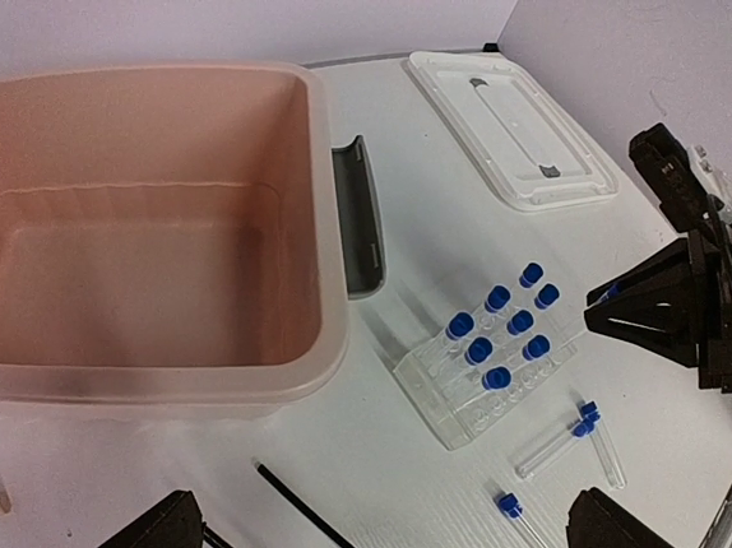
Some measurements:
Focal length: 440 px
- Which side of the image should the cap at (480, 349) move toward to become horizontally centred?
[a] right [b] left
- b
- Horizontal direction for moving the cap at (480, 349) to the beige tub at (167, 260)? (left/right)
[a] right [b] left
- b
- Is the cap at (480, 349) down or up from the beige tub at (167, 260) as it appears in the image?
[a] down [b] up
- a
